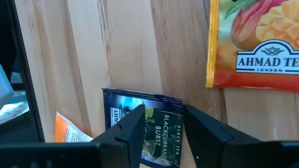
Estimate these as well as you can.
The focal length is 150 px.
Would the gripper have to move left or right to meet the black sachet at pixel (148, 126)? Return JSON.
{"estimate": "left"}
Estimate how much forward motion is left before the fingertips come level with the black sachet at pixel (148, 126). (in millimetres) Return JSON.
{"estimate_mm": 6}
